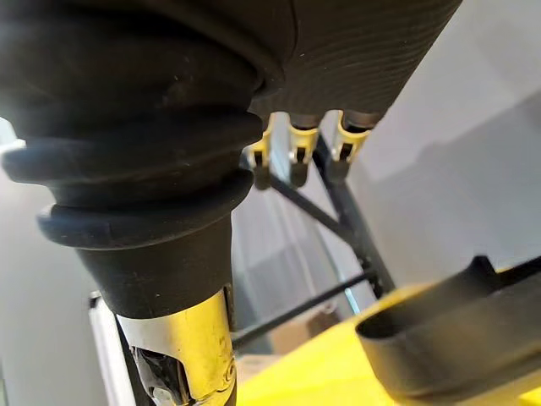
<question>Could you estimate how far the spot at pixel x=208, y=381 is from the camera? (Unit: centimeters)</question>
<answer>8.4cm</answer>
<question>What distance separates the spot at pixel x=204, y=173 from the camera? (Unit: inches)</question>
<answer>2.3in</answer>
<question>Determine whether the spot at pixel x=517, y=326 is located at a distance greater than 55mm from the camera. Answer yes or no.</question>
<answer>Yes</answer>
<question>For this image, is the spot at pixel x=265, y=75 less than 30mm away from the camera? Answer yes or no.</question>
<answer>No</answer>
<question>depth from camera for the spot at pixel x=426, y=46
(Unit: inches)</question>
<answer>2.9in</answer>
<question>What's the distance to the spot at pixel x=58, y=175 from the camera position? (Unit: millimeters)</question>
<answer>51mm</answer>
